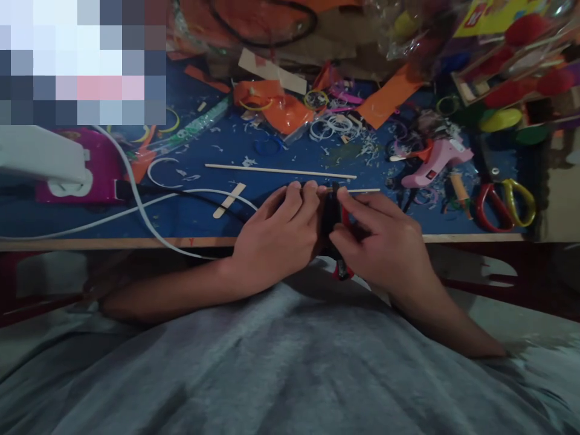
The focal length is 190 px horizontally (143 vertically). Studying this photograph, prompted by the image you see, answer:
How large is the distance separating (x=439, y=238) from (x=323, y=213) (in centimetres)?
19.1

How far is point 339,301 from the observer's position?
0.259 meters

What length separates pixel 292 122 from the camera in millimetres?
239

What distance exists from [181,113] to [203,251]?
22.3 cm

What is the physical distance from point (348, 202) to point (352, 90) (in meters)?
0.210

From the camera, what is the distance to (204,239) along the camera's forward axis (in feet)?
0.750

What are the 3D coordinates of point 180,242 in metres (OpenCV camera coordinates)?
(-0.134, 0.040, 0.224)

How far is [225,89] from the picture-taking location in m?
0.232

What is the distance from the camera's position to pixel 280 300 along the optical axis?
229 millimetres

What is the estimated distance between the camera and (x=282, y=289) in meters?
0.250

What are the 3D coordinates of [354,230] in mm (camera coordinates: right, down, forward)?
(72, 20, 225)

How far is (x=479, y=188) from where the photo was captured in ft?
1.031

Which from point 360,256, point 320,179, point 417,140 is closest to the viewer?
point 360,256

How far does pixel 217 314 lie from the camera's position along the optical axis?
197mm

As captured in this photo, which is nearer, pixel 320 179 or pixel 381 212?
pixel 381 212

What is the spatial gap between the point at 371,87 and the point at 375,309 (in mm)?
386

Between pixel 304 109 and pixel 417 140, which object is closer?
pixel 304 109

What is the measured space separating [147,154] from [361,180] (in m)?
0.269

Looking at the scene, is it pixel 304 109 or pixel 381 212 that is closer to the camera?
pixel 381 212

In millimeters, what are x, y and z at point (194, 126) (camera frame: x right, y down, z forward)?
(-114, -142, 222)

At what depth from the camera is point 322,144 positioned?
0.852ft

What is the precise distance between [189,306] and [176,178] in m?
0.198

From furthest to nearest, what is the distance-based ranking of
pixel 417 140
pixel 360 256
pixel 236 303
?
1. pixel 417 140
2. pixel 236 303
3. pixel 360 256
